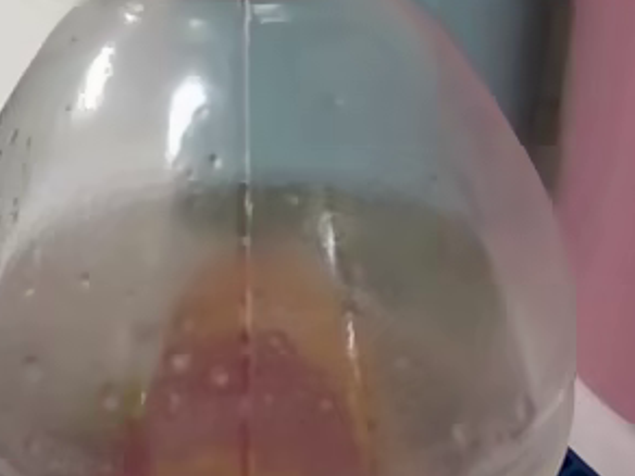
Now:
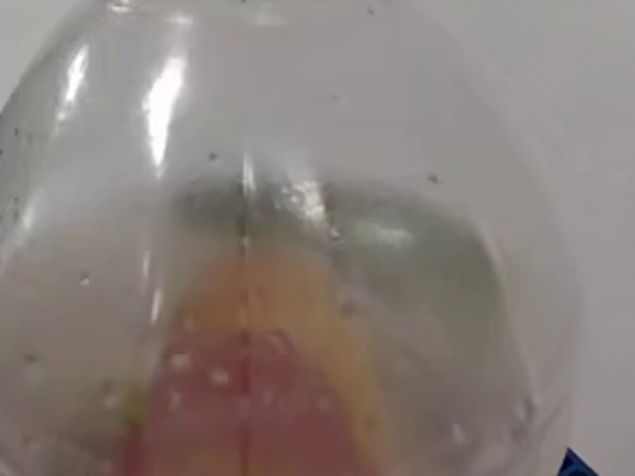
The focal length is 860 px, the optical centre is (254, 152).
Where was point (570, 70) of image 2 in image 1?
out of view
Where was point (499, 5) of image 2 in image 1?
out of view
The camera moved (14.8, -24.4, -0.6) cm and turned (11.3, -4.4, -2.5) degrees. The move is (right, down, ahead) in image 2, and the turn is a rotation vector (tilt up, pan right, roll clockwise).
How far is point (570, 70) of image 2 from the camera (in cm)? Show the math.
Same point in image 1: out of view, so can't triangulate
Depth by eye ~ 20.9 cm
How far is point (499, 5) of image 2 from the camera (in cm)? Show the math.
Same point in image 1: out of view, so can't triangulate
Depth by eye ~ 22.0 cm
